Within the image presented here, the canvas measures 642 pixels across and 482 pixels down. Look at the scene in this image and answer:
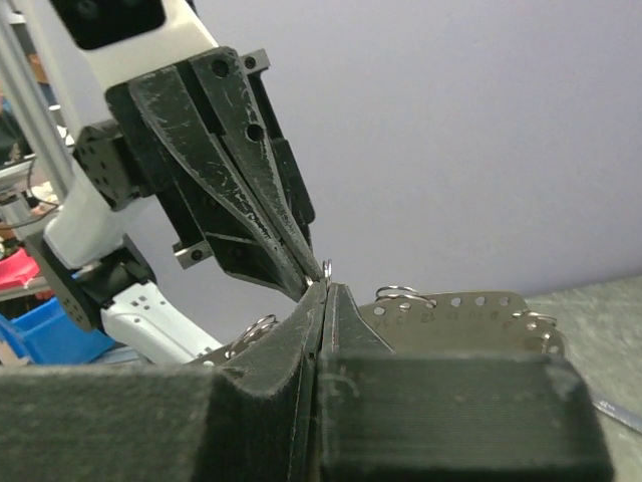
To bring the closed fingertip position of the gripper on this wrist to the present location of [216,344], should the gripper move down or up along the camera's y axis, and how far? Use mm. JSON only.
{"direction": "down", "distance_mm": 98}

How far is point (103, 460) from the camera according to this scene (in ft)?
0.10

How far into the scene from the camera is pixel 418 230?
0.69 metres

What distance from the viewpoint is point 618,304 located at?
65.4 cm

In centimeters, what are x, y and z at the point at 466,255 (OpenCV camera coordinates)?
(24.4, 2.4, 71.4)

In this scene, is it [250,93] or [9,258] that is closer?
[250,93]

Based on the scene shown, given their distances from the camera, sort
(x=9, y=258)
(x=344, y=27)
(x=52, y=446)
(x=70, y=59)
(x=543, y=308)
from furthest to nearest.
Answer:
(x=9, y=258) > (x=543, y=308) > (x=70, y=59) > (x=344, y=27) > (x=52, y=446)

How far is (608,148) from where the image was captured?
0.64 m

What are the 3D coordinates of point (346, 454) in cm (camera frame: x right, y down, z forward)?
(0.2, 1.5, 3.0)

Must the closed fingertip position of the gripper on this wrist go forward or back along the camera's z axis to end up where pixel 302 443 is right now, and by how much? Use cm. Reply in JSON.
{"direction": "back", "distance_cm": 8.9}

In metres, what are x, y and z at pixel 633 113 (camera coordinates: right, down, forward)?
(0.469, -0.191, 0.619)

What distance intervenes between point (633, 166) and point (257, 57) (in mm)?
683

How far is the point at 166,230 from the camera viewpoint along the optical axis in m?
0.68

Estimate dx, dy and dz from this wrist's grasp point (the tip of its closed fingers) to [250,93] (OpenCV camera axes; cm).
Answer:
(-3.5, -8.5, 5.0)

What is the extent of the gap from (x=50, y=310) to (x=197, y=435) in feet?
3.39

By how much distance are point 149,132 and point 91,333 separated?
0.74 m

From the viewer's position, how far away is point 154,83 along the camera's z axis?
0.622ft

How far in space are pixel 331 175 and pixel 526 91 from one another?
1.000ft

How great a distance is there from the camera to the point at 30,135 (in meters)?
0.63

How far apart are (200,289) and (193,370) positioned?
2.385 ft

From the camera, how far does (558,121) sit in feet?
2.04

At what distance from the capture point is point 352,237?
697 mm

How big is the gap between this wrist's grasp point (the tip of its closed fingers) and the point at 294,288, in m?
0.03

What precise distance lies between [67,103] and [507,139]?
636mm

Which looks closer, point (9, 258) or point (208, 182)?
point (208, 182)

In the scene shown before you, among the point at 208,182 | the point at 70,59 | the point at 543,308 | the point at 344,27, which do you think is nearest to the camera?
the point at 208,182

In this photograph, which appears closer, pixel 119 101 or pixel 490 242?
pixel 119 101
